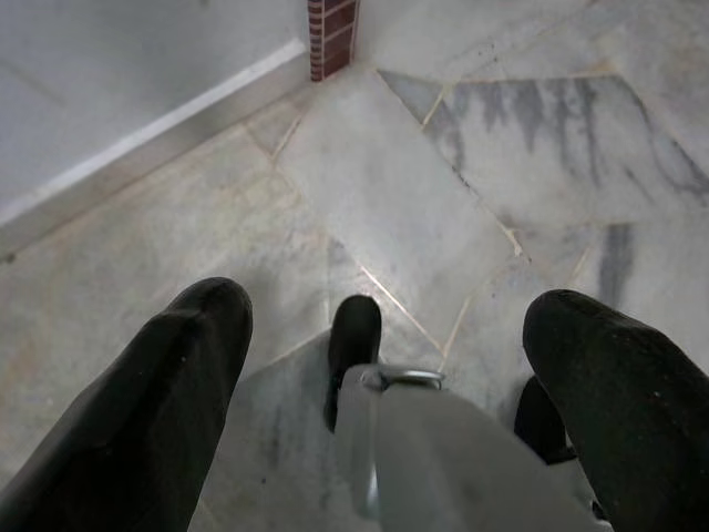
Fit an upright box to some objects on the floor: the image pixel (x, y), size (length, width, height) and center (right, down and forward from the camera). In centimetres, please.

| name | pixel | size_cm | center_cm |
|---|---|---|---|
| black shoe | [355, 339] | [18.4, 6.7, 5.2] | [-0.7, 13.1, 61.7] |

